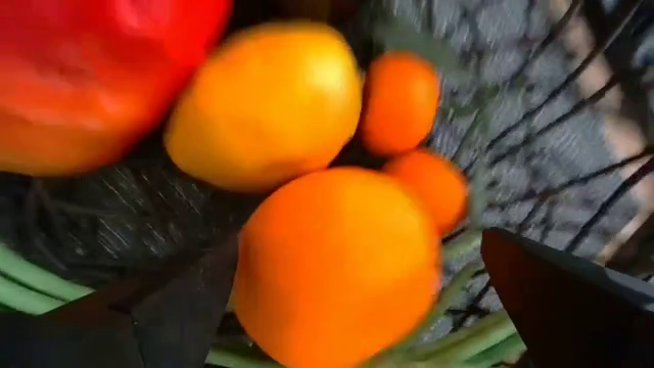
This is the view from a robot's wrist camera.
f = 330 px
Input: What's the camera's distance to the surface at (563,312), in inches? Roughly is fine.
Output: 3 inches.
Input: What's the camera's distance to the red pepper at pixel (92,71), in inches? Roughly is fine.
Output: 4 inches.
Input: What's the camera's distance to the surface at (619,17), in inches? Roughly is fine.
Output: 7 inches.
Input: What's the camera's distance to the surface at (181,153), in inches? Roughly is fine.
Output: 5 inches.
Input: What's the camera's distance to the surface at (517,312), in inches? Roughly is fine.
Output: 4 inches.
